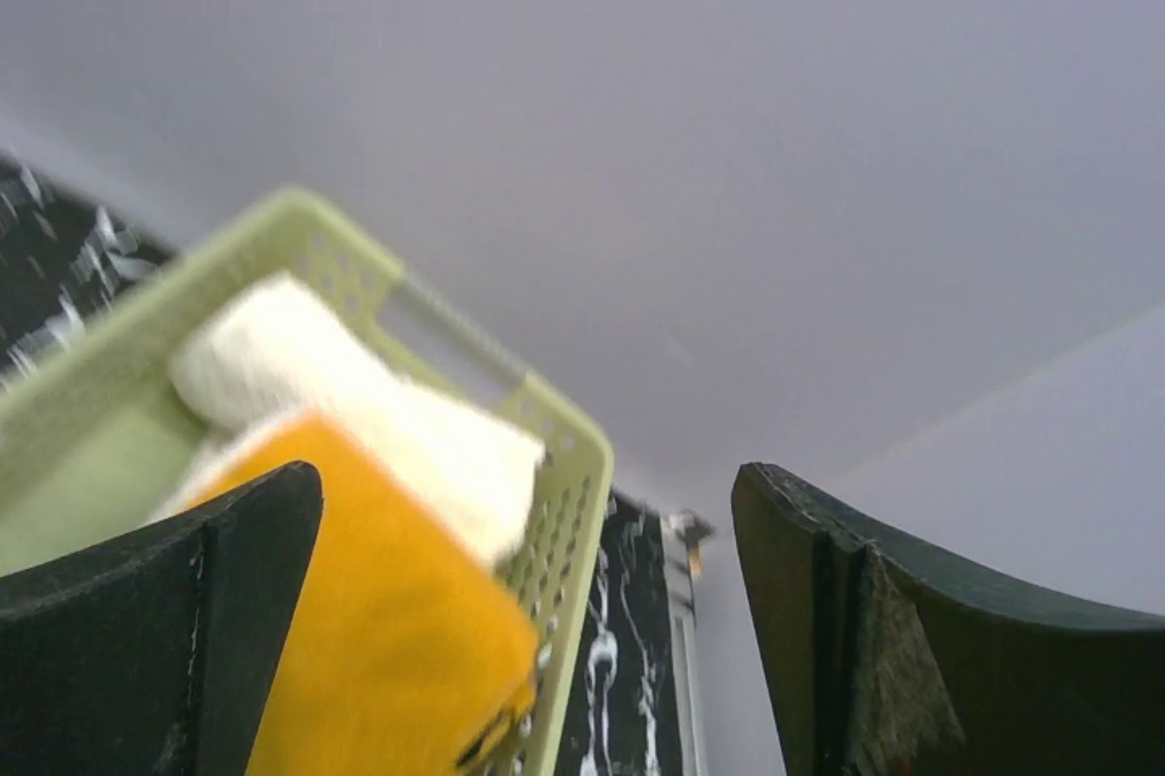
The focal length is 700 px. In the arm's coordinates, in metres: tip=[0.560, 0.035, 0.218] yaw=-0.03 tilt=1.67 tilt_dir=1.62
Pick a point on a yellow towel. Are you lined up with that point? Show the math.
Yellow towel: at (403, 686)
Going straight down, the gripper lands at: (200, 752)
Offset right in the image: about 0.035 m
Offset up in the image: about 0.004 m
Image right, in the arm's axes = (cos(yaw), sin(yaw)) = (cos(-0.03), sin(-0.03)) = (1.000, -0.030)
Image up, in the arm's axes = (-sin(yaw), cos(yaw)) = (0.030, 1.000)
Move = offset right * image right + offset up * image up = 0.035 * (1.000, -0.030) + 0.004 * (0.030, 1.000) = (0.035, 0.003) m
Target = tip + move = (0.560, 0.035) + (0.035, 0.003) = (0.595, 0.038) m
Distance to move = sqrt(0.035^2 + 0.003^2) = 0.035 m
Lined up (within 0.02 m)? 0.035 >= 0.02, so no
